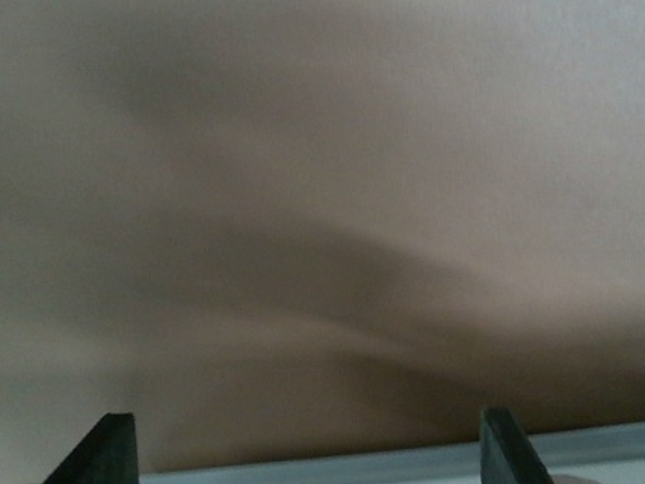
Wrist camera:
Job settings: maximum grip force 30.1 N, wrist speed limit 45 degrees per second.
1. Where along the depth axis is the spot at pixel (466, 460), counting from the camera in cm?
Approx. 22.7 centimetres.
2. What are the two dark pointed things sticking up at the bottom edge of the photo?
Gripper fingers
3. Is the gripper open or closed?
The gripper is open.
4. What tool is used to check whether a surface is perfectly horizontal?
A spirit level
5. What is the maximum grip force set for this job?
The maximum grip force is 30.1 N.
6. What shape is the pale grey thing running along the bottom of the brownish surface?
It is a long, straight, narrow strip.
